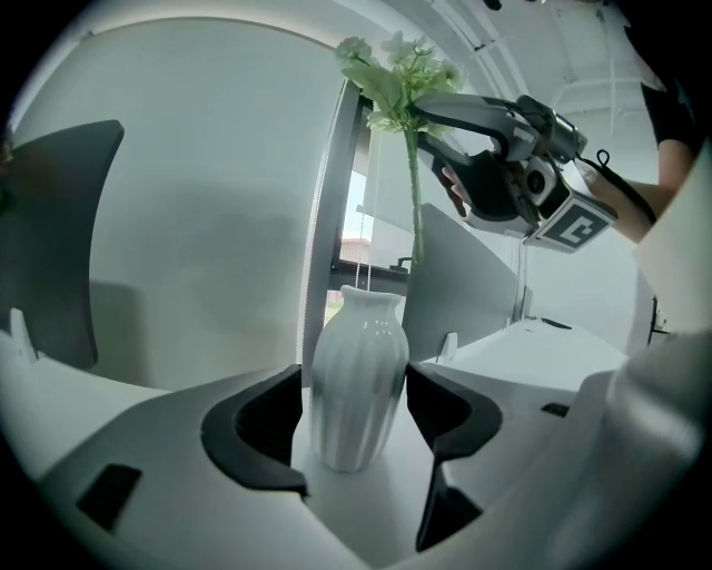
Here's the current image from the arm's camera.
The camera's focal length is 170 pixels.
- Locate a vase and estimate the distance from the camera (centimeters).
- (359, 372), 7.1 centimetres
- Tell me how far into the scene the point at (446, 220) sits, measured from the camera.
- 23.5 centimetres
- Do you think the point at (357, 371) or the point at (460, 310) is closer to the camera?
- the point at (357, 371)
